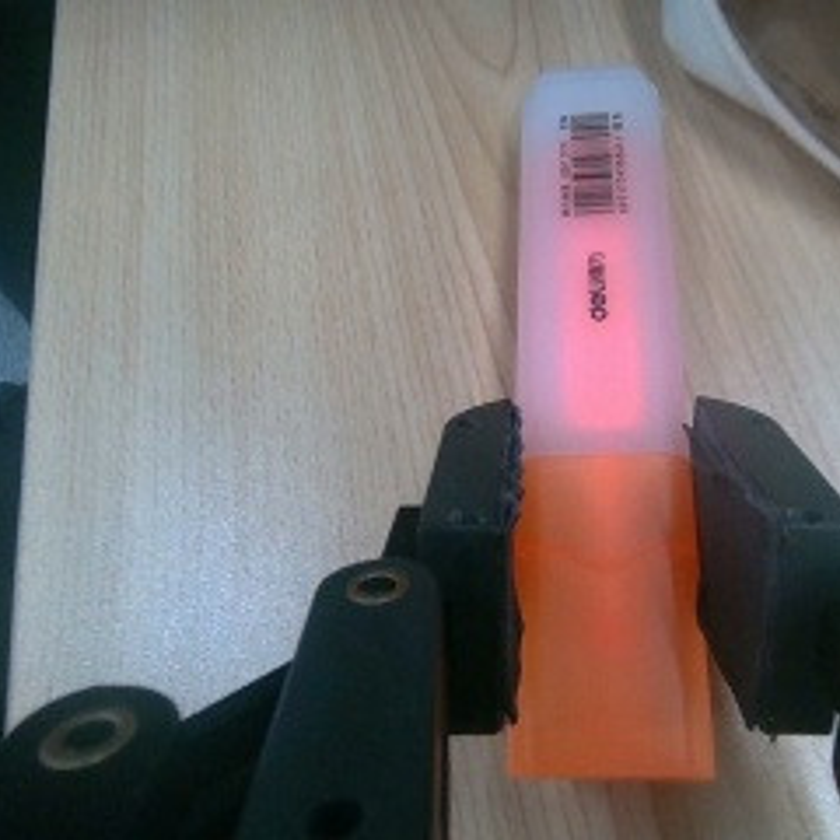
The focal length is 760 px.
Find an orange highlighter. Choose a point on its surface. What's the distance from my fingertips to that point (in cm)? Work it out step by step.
Where the fingertips would meet: at (597, 477), depth ≈ 11.2 cm
Orange highlighter: at (614, 687), depth ≈ 7.5 cm
Forward = object depth - fingertip depth = 7.5 - 11.2 = -3.7 cm
Right of the fingertips ≈ -0.1 cm
Down from the fingertips ≈ 1.8 cm
Distance = √(forward² + right² + down²) = √((-3.7)² + (-0.1)² + 1.8²) = 4.1 cm
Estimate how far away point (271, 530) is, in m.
0.120
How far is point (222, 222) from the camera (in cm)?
14.8
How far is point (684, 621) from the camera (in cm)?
7.9
